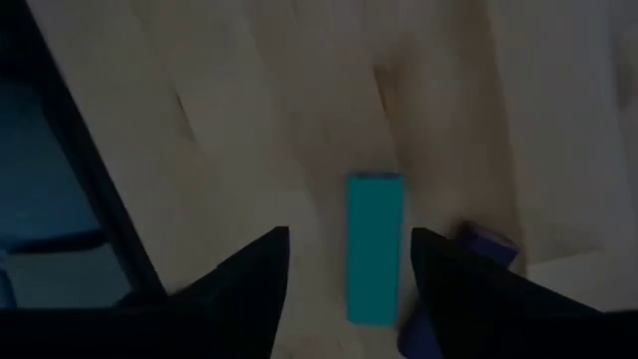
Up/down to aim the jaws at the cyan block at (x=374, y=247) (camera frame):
down
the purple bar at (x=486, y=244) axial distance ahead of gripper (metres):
0.028
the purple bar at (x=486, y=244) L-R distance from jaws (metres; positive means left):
-0.063
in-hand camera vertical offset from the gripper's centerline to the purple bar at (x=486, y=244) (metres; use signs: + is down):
0.021
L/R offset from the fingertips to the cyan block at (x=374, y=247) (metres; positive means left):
-0.014
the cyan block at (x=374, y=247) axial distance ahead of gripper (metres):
0.033
